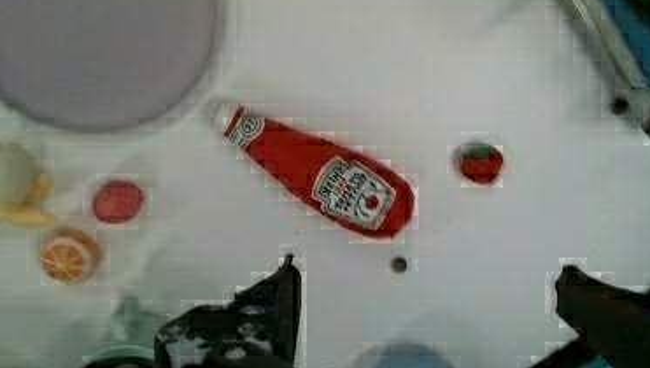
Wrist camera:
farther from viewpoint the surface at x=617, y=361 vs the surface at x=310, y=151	the surface at x=310, y=151
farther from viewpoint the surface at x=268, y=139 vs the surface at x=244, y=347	the surface at x=268, y=139
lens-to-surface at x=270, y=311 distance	0.122 metres
